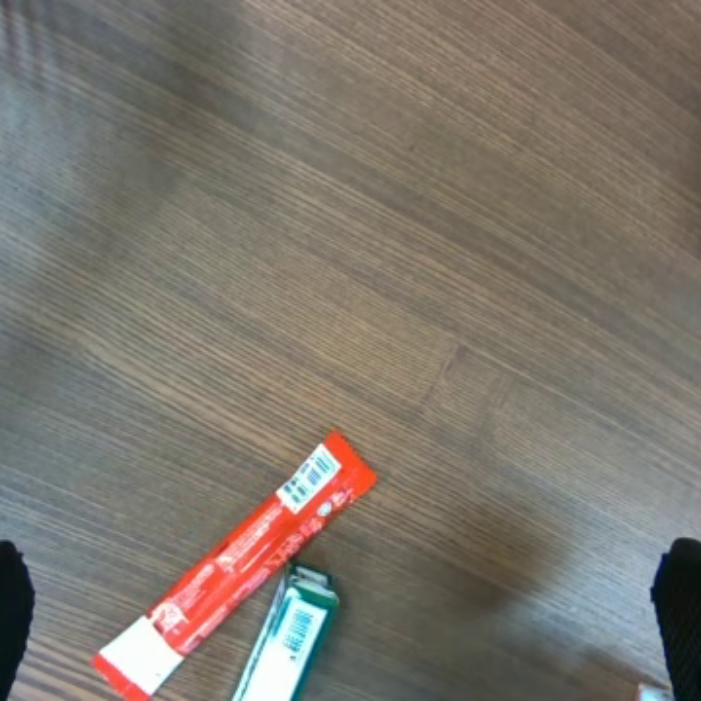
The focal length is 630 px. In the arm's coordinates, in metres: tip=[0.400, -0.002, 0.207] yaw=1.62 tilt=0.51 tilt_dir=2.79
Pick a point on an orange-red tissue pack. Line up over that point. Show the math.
Orange-red tissue pack: at (139, 659)
Where the gripper would land: (247, 425)
Gap right in the image ≈ -0.049 m
Gap up in the image ≈ -0.110 m
Image right, in the arm's axes = (cos(yaw), sin(yaw)) = (cos(1.62), sin(1.62)) = (-0.049, 0.999)
Image up, in the arm's axes = (-sin(yaw), cos(yaw)) = (-0.999, -0.049)
Move = gap right * image right + gap up * image up = -0.049 * (-0.049, 0.999) + (-0.110) * (-0.999, -0.049) = (0.112, -0.044) m
Target = tip + move = (0.400, -0.002) + (0.112, -0.044) = (0.512, -0.046) m
Distance to move = sqrt(0.112^2 + (-0.044)^2) = 0.120 m
Lined up before the move (within 0.02 m)? 0.120 >= 0.02, so no
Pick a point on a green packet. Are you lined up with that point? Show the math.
Green packet: at (302, 606)
Where the gripper would land: (247, 425)
Gap right in the image ≈ 0.023 m
Gap up in the image ≈ -0.077 m
Image right, in the arm's axes = (cos(yaw), sin(yaw)) = (cos(1.62), sin(1.62)) = (-0.049, 0.999)
Image up, in the arm's axes = (-sin(yaw), cos(yaw)) = (-0.999, -0.049)
Move = gap right * image right + gap up * image up = 0.023 * (-0.049, 0.999) + (-0.077) * (-0.999, -0.049) = (0.076, 0.027) m
Target = tip + move = (0.400, -0.002) + (0.076, 0.027) = (0.476, 0.025) m
Distance to move = sqrt(0.076^2 + 0.027^2) = 0.081 m
Lined up (within 0.02 m)? 0.081 >= 0.02, so no
